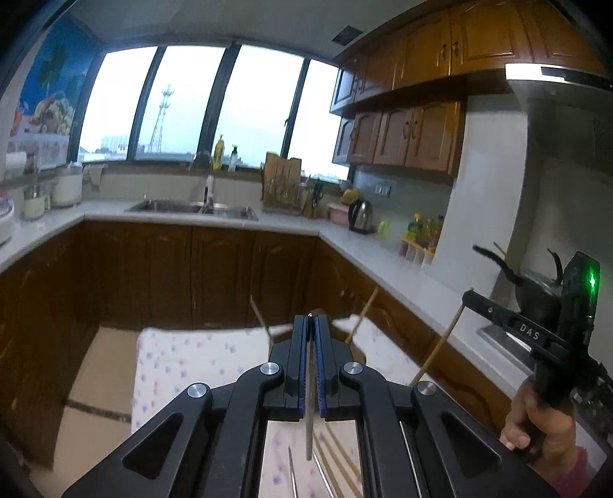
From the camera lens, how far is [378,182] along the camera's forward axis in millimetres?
1776

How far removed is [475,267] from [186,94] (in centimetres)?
211.7

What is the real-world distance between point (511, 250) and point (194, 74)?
2.229m

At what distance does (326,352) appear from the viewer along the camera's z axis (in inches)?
3.72

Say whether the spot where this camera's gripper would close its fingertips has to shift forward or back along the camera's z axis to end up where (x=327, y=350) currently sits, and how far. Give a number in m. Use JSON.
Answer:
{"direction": "back", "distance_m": 0.034}

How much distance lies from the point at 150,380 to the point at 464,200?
1225 millimetres

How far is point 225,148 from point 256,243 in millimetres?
879

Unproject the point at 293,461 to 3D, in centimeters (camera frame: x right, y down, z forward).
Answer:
(-2.4, 30.9, 27.4)

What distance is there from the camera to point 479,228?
79.0cm

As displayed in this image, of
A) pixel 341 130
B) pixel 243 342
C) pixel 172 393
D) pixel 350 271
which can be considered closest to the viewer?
pixel 172 393

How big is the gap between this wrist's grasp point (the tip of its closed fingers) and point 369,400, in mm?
69

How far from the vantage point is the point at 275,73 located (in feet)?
4.717

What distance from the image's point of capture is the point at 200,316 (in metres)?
1.342

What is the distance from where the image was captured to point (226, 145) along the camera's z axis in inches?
61.51

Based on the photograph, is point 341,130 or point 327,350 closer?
point 327,350

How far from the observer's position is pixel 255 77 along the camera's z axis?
4.619 ft

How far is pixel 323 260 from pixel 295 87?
1424mm

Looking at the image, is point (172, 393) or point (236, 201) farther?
point (236, 201)

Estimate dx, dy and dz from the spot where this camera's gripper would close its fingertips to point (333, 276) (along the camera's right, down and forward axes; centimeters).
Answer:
(12.5, 3.7, 109.1)

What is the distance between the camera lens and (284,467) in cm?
26.4

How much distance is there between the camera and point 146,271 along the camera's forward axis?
1140 mm

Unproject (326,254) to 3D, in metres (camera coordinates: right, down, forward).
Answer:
(0.095, -0.045, 1.294)

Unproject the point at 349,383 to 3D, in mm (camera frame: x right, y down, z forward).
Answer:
(14, 44, 78)

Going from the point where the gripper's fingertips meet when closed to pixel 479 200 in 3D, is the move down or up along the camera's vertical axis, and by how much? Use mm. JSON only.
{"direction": "up", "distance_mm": 293}

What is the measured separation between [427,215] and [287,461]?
4.826 ft

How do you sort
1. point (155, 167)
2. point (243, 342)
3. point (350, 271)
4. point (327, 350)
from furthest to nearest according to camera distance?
point (155, 167)
point (350, 271)
point (243, 342)
point (327, 350)

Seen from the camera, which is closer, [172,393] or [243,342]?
[172,393]
